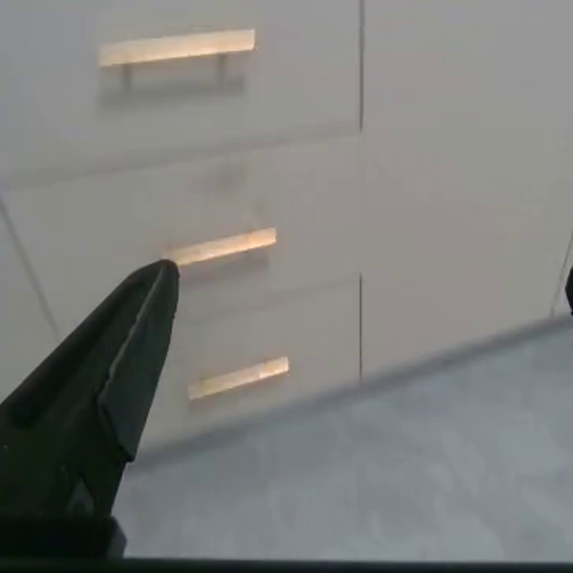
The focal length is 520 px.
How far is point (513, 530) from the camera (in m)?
0.751
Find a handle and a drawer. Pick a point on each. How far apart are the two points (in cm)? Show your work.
Handle: pixel (271, 368), depth ≈ 76.6 cm
Drawer: pixel (70, 116), depth ≈ 48.7 cm
Difference across the image ≈ 32.0 cm
Depth difference = 76.6 - 48.7 = 27.9 cm
Total distance = √(difference across the image² + depth difference²) = √(32.0² + 27.9²) = 42.5 cm
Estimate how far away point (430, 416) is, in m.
0.896
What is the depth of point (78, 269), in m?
0.573
